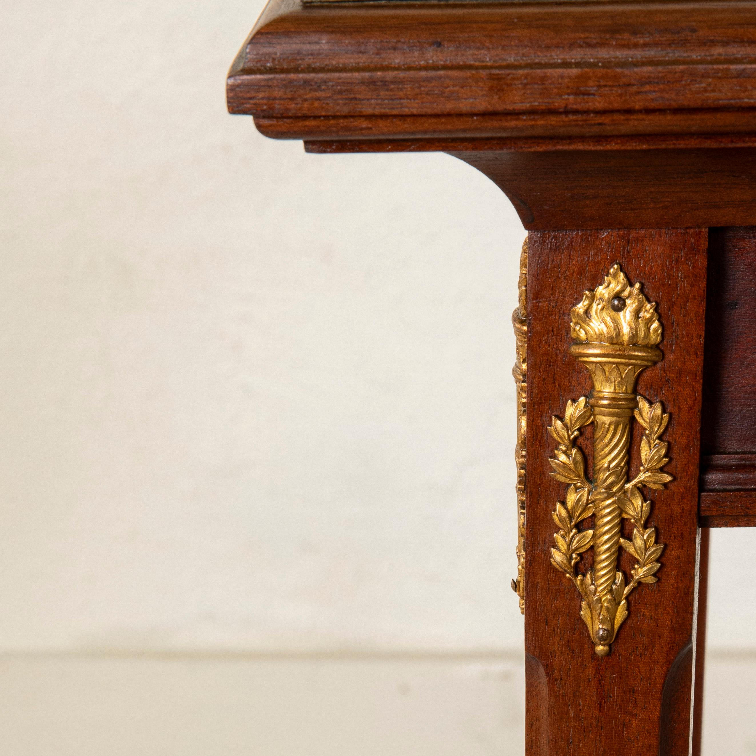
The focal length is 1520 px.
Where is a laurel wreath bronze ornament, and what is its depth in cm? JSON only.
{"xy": [609, 491], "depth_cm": 44.9}
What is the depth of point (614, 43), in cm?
38.5
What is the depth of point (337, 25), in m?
0.392
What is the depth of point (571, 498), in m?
0.453
